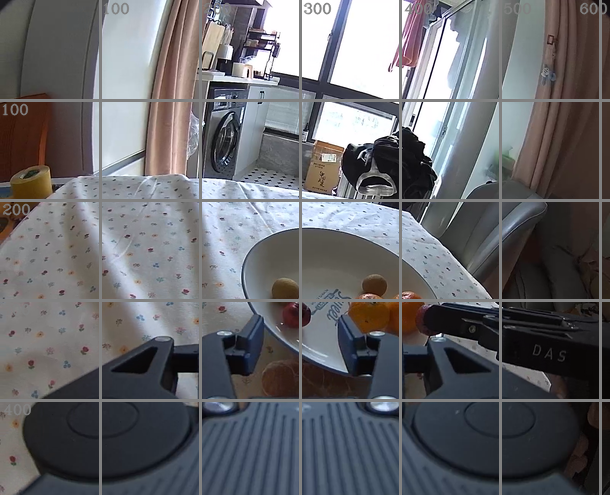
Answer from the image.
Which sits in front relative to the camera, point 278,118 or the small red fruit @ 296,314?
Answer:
The small red fruit @ 296,314
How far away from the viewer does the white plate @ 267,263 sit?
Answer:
29.2 centimetres
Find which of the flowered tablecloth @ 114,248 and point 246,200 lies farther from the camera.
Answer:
Point 246,200
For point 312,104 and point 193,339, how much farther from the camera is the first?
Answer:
236.0 centimetres
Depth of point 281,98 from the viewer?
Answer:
258.5 centimetres
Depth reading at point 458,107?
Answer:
125.4 centimetres
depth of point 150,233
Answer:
32.4 centimetres
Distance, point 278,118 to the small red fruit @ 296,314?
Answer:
285.2 centimetres
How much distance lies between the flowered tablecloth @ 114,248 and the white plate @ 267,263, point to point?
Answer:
18.3 centimetres
